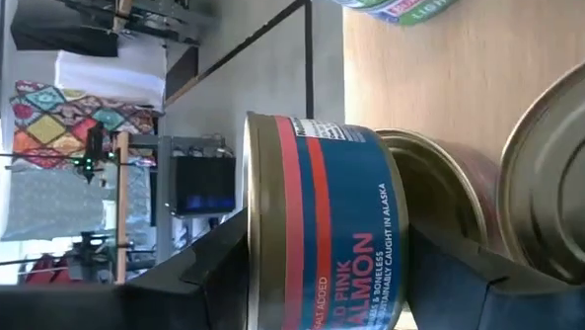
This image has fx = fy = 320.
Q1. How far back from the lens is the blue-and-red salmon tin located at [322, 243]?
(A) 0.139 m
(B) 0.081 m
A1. B

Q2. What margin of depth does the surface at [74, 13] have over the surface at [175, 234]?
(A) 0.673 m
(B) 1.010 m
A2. B

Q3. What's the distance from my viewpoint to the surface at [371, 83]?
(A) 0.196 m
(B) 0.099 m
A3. A

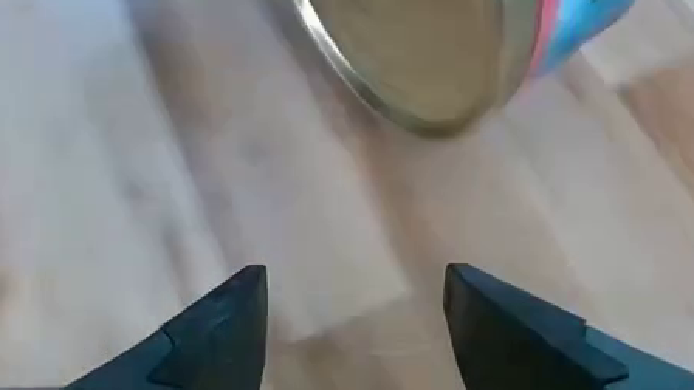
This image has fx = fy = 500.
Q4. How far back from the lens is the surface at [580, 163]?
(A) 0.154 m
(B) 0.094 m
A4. A

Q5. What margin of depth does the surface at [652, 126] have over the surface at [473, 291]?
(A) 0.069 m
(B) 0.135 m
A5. A

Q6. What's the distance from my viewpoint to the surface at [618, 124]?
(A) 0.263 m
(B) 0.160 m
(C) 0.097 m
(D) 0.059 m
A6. B

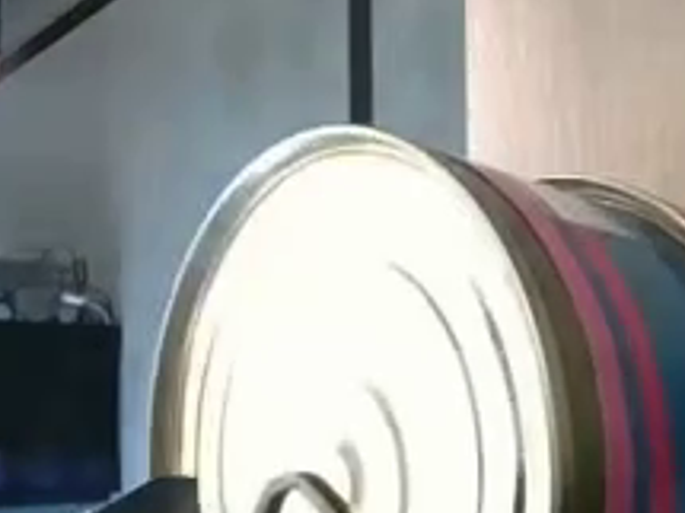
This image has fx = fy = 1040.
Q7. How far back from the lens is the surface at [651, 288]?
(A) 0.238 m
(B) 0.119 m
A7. B

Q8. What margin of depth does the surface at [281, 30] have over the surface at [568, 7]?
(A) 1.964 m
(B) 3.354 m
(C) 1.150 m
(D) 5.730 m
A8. A

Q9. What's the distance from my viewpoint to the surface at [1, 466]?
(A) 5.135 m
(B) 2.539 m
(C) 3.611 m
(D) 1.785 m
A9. B

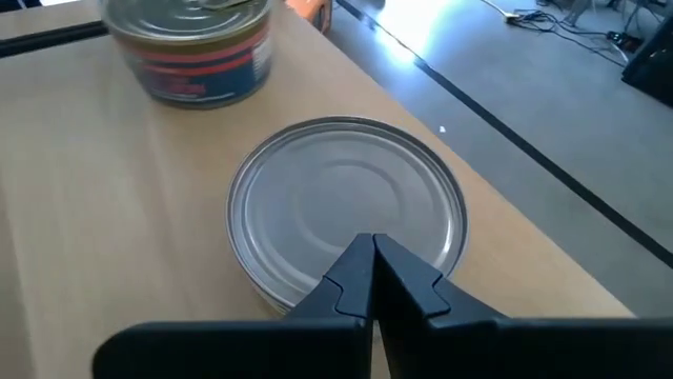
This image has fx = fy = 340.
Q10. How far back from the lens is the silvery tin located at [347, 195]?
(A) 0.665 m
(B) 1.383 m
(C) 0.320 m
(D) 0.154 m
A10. D

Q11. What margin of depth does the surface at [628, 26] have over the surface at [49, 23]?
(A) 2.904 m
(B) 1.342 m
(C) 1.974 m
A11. C

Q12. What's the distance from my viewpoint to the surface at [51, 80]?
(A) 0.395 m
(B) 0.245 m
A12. A

